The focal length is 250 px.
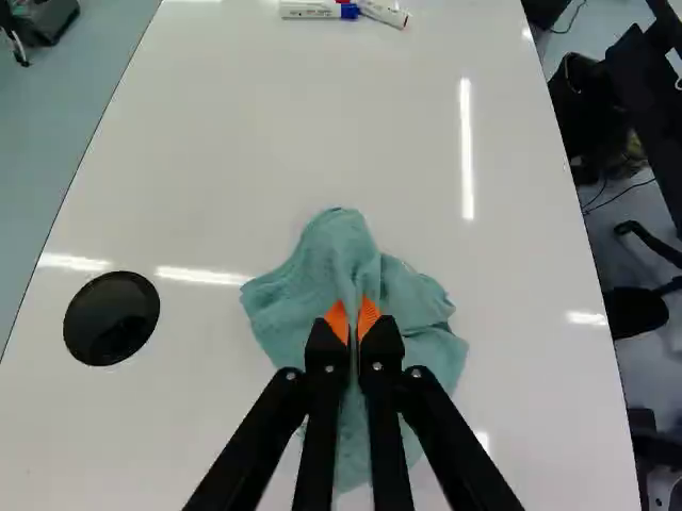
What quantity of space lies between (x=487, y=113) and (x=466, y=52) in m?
0.121

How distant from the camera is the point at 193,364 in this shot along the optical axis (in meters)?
0.232

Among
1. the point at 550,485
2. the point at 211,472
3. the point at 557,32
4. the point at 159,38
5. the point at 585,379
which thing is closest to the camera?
the point at 211,472

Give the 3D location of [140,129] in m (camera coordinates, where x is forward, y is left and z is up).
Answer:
(0.306, 0.259, 0.168)

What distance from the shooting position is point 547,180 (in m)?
0.318

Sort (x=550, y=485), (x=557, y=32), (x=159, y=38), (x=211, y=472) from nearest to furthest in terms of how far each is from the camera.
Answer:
(x=211, y=472) → (x=550, y=485) → (x=159, y=38) → (x=557, y=32)

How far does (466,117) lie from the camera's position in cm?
34.1

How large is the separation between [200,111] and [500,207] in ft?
1.277

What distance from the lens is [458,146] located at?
0.325 meters

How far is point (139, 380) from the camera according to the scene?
22.5cm

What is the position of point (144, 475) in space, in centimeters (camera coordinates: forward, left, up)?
(20.4, 17.2, -17.4)

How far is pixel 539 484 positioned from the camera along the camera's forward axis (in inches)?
8.59

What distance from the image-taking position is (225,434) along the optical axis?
0.217 meters

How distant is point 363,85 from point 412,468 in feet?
1.451

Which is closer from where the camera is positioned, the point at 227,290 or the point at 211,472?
the point at 211,472

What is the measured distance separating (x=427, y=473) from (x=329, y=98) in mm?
428

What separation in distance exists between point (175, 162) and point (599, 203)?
5.839ft

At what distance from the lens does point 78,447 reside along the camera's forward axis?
206 millimetres

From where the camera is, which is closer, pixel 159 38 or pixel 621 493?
pixel 621 493

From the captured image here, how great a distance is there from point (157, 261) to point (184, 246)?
0.030m

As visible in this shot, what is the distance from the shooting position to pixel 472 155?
322 millimetres

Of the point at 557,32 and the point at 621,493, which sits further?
the point at 557,32

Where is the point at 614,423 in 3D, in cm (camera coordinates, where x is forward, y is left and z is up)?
(23.7, -25.5, -15.3)
